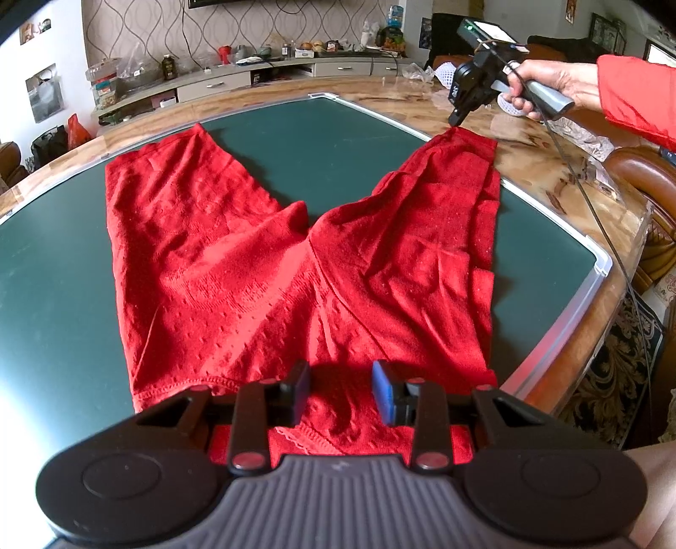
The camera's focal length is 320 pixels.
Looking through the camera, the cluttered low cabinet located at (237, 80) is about 151.8 centimetres away.
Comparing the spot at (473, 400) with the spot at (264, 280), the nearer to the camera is the spot at (473, 400).
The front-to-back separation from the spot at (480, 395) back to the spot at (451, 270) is 13.2 centimetres.
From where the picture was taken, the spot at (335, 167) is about 33.5 centimetres away.
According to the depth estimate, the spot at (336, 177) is 31.8 centimetres from the camera.
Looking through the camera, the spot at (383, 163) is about 35.1 centimetres away.
